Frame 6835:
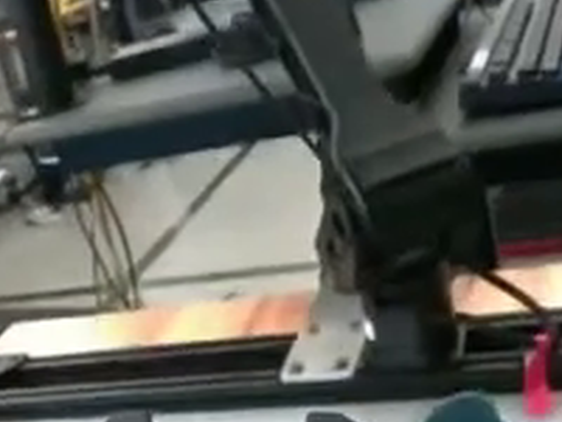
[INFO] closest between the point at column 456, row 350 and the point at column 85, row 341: The point at column 456, row 350.
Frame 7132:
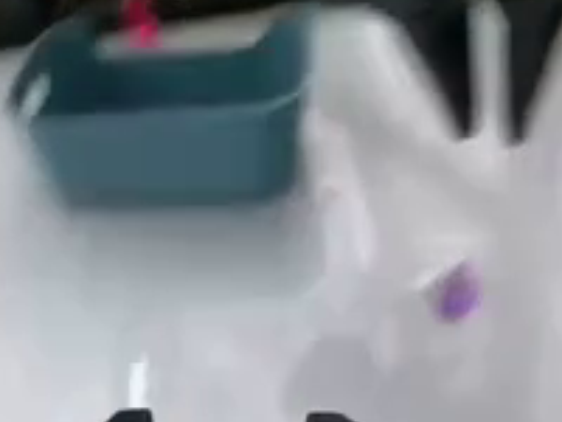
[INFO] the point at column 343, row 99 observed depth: 538 millimetres.
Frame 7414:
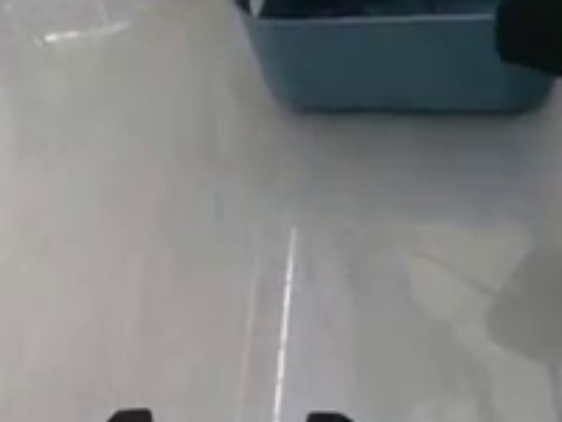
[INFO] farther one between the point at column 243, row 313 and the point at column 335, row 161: The point at column 335, row 161.
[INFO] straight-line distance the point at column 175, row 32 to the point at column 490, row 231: 236 millimetres.
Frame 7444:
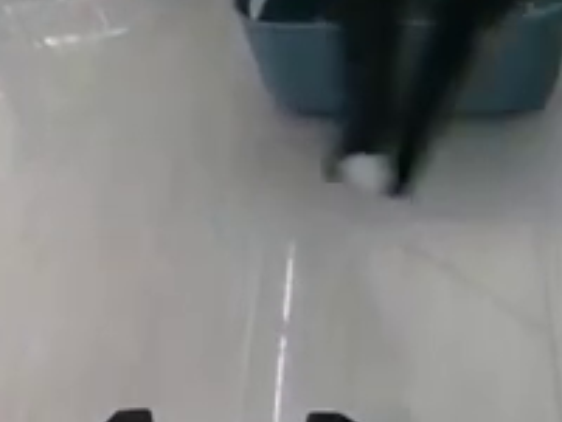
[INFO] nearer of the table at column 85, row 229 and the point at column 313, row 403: The point at column 313, row 403.
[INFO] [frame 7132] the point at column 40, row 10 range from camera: 619 millimetres.
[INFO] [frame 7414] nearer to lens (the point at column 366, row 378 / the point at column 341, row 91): The point at column 366, row 378.
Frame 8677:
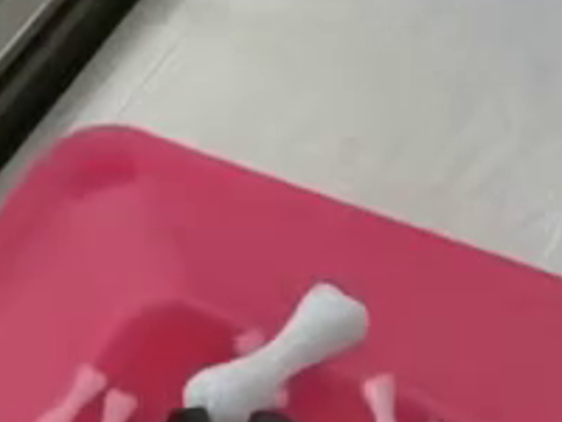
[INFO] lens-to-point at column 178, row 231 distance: 247 millimetres.
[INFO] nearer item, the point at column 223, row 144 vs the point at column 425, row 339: The point at column 425, row 339.
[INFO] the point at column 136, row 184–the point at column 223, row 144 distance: 82 millimetres.
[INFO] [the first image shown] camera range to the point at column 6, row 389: 696 millimetres.
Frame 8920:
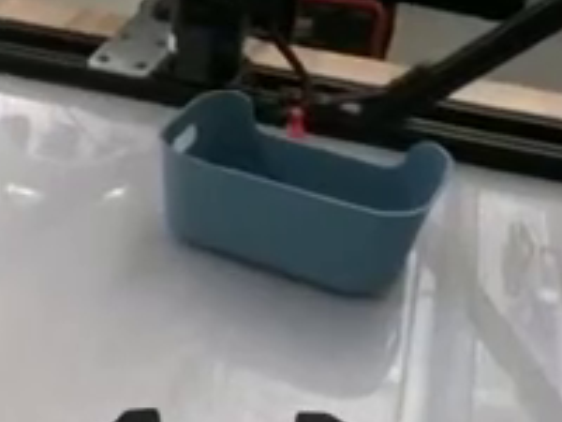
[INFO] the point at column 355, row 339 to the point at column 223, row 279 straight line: 79 millimetres.
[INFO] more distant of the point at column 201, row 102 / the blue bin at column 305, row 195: The point at column 201, row 102.
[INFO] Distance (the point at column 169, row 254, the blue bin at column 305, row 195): 90 millimetres.
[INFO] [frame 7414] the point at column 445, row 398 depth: 340 millimetres.
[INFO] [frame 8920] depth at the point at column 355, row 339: 474 millimetres.
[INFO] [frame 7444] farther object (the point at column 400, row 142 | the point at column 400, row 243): The point at column 400, row 243.
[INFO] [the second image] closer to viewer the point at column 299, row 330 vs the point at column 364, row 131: The point at column 299, row 330.
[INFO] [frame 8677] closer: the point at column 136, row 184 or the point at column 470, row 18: The point at column 136, row 184.
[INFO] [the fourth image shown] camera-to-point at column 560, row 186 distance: 410 millimetres.
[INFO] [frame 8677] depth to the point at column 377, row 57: 331 millimetres.
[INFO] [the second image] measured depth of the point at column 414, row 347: 391 millimetres.
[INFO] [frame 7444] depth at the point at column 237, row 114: 479 millimetres.
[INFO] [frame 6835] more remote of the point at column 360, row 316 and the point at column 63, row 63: The point at column 63, row 63.
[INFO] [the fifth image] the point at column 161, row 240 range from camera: 255 millimetres.
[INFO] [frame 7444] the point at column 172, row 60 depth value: 522 millimetres.
